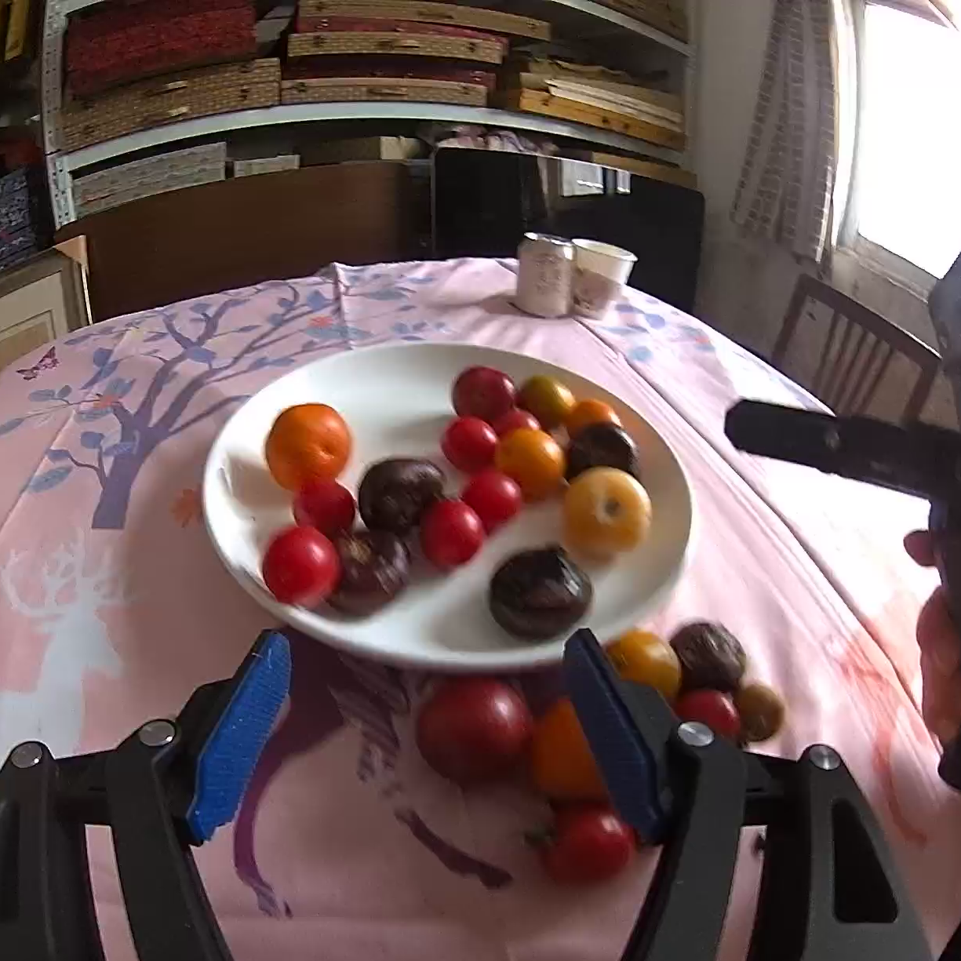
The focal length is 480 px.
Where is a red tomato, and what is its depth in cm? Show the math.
Position in the image: (300, 562)
Endpoints: (283, 603), (319, 532)
Size in pixels = √((319 − 283)² + (603 − 532)²) = 80 px
Real size ≈ 3.0 cm
Depth = focal length × real size ÷ size in pixels = 480 × 3.0 ÷ 80 = 18.0 cm
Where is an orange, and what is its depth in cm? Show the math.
Position in the image: (306, 443)
Endpoints: (265, 460), (349, 429)
Size in pixels = √((349 − 265)² + (460 − 429)²) = 90 px
Real size ≈ 4.6 cm
Depth = focal length × real size ÷ size in pixels = 480 × 4.6 ÷ 90 = 24.5 cm
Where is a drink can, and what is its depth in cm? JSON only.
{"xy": [544, 275], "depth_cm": 46.6}
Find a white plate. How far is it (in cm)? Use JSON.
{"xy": [385, 384], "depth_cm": 32.4}
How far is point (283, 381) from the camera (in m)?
0.287
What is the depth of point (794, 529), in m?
0.253
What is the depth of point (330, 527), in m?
0.214
